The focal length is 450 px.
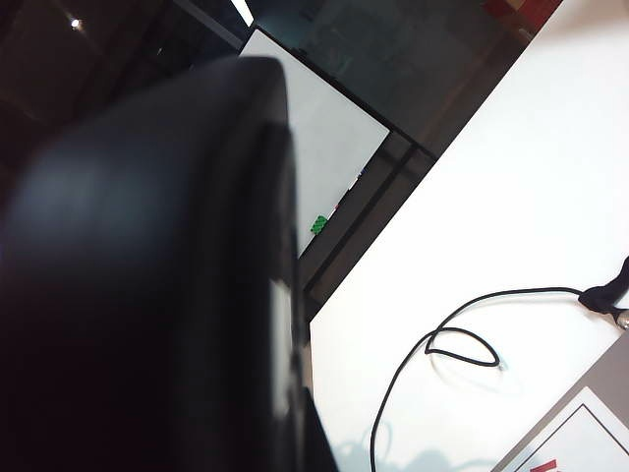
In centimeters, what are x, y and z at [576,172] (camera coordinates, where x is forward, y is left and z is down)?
(43.4, -24.7, -6.0)

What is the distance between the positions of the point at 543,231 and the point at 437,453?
22.3 cm

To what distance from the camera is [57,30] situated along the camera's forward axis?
2887mm

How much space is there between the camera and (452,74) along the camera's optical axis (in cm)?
298.3

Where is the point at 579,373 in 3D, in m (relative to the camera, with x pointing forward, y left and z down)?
(0.303, -0.175, 0.094)

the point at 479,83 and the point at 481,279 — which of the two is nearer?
the point at 481,279

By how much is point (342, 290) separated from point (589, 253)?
50.8 centimetres

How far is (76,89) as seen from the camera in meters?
2.98

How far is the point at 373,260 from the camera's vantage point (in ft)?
2.54

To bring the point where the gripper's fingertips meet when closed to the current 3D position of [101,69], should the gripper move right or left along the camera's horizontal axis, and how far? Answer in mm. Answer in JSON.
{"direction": "left", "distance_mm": 1436}

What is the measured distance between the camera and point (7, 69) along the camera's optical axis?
2892 millimetres

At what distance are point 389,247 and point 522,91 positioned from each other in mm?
303

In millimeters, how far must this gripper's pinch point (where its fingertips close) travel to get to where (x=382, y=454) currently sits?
392

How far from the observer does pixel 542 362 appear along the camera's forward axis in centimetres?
33.6

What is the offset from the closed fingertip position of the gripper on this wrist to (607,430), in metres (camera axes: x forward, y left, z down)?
(0.147, -0.165, 0.069)

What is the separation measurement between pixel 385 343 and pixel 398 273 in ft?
0.41

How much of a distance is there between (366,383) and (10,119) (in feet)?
10.87

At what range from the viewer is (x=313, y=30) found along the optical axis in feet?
9.53

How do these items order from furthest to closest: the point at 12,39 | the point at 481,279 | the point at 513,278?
the point at 12,39
the point at 481,279
the point at 513,278

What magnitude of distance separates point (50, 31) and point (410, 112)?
2402 mm

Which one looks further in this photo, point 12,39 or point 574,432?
point 12,39

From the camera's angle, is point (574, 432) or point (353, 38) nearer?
point (574, 432)

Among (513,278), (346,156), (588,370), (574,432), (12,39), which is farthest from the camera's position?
(12,39)

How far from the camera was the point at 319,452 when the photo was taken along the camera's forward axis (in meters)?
0.08

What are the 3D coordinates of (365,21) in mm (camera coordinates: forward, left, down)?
(2916, -291, -1385)

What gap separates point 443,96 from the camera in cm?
301.0

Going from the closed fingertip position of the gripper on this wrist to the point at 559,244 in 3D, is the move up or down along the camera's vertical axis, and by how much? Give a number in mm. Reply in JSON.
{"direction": "up", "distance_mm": 29}
